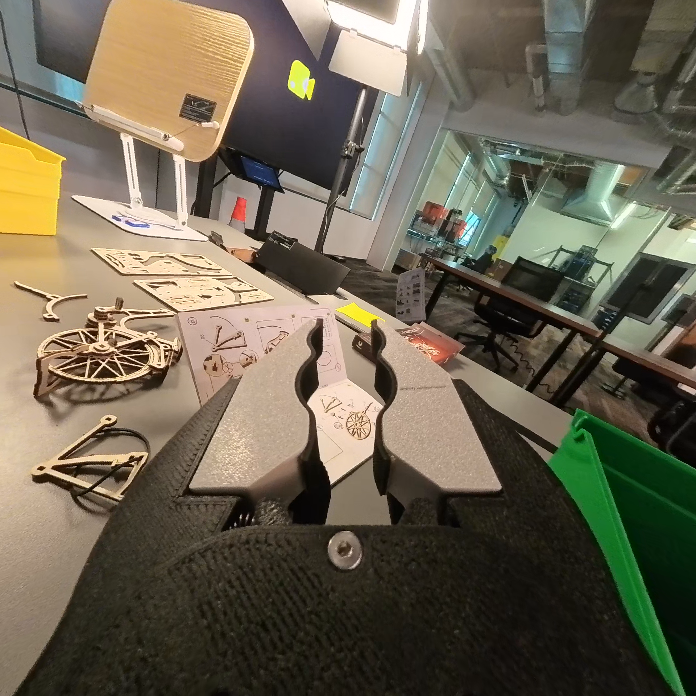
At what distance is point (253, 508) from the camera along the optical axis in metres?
0.064

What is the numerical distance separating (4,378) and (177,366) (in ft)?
0.327

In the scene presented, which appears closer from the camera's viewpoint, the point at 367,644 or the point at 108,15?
the point at 367,644

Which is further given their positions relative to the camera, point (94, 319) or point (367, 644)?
point (94, 319)

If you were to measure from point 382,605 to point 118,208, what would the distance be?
0.825 metres

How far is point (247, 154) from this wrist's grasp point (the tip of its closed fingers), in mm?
1837

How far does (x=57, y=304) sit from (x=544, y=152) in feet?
19.697

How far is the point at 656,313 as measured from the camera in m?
1.442

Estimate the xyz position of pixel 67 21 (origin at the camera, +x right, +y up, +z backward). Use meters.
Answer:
(-0.938, 1.094, -0.978)

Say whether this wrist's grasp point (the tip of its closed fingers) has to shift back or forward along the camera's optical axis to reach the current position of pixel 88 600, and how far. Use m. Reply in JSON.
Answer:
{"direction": "back", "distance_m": 0.105}

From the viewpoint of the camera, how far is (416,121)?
4.778 meters

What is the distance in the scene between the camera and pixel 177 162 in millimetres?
550

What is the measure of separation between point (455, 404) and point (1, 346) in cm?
31.1

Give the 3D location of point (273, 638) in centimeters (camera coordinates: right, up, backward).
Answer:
(-1.0, -4.1, -4.1)

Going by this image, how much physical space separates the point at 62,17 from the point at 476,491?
5.712 ft

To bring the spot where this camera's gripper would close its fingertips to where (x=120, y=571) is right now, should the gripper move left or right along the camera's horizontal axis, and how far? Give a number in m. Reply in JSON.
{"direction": "left", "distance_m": 0.039}

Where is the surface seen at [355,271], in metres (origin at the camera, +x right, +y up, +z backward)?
(0.122, 1.196, -4.576)

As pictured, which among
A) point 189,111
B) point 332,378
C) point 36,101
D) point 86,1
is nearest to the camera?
point 332,378

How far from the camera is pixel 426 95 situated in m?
4.605

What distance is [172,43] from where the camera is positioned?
0.513 m

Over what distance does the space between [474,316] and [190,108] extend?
4.722 metres

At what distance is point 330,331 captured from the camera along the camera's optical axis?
1.067 feet

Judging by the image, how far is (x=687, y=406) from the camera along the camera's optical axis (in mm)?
1427

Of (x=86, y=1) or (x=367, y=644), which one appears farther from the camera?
(x=86, y=1)

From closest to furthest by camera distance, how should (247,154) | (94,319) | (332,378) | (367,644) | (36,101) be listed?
(367,644)
(94,319)
(332,378)
(247,154)
(36,101)

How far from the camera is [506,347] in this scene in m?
3.387

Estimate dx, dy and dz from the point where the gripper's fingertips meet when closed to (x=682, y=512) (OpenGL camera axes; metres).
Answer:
(0.207, -0.115, -0.028)
